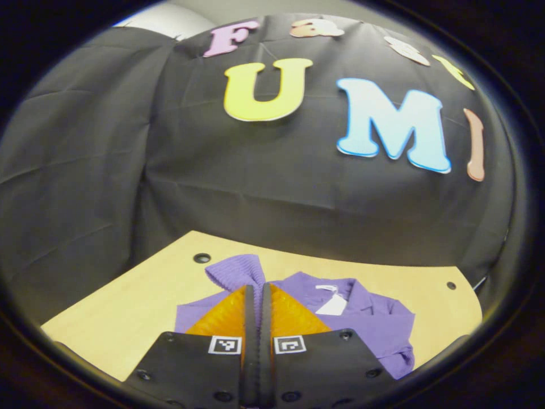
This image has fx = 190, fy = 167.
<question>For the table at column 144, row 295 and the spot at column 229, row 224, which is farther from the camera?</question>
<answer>The spot at column 229, row 224.</answer>
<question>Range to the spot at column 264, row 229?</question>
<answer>About 65.2 cm.</answer>
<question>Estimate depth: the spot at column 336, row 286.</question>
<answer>About 43.4 cm.</answer>
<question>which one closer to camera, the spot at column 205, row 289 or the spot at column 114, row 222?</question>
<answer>The spot at column 205, row 289.</answer>
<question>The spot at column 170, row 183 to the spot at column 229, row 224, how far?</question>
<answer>About 36.8 cm.</answer>
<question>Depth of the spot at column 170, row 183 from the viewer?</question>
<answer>About 74.5 cm.</answer>
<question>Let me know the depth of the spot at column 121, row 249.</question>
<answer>About 75.4 cm.</answer>
